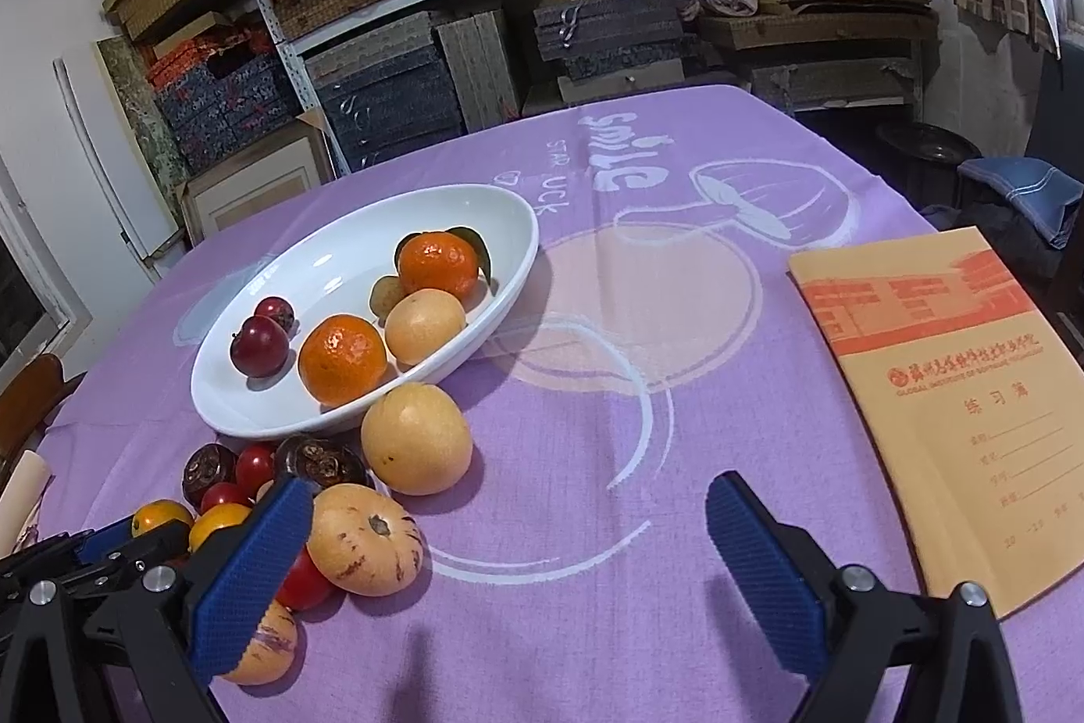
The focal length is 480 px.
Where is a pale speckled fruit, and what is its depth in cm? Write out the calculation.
Pixel: (418, 441)
Opposite edges: (384, 395), (448, 488)
Span in the image = sqrt((448 - 384)^2 + (488 - 395)^2) = 113 px
Actual span ≈ 4.5 cm
Depth = focal length * actual span / span in the image = 480 * 4.5 / 113 = 19.1 cm
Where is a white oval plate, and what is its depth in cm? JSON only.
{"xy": [326, 275], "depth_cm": 38.0}
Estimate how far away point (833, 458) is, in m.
0.152
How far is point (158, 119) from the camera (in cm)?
126.4
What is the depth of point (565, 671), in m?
0.130
